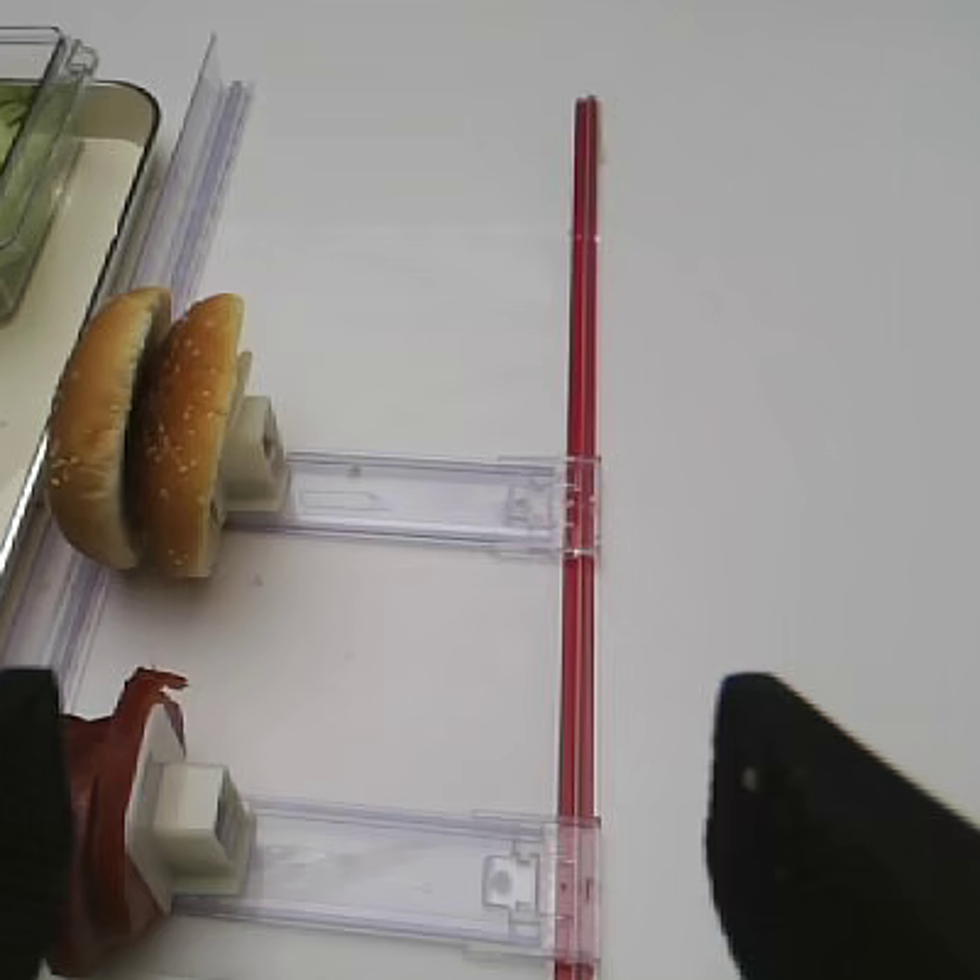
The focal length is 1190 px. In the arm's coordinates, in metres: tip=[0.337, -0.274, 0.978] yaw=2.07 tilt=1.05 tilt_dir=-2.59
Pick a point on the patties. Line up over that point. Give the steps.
Patties: pixel (103, 822)
Going straight down, the gripper lands: below the picture
Gap right in the picture ~ -0.082 m
Gap up in the picture ~ 0.057 m
Picture right, in the arm's axes = (cos(yaw), sin(yaw)) = (cos(2.07), sin(2.07)) = (-0.479, 0.878)
Picture up, in the arm's axes = (-sin(yaw), cos(yaw)) = (-0.878, -0.479)
Move = gap right * picture right + gap up * picture up = -0.082 * (-0.479, 0.878) + 0.057 * (-0.878, -0.479) = (-0.011, -0.099) m
New position = tip + move = (0.337, -0.274) + (-0.011, -0.099) = (0.326, -0.373) m
Distance to move = sqrt((-0.011)**2 + (-0.099)**2) = 0.100 m
Already lined up (within 0.02 m)? 0.100 >= 0.02, so no
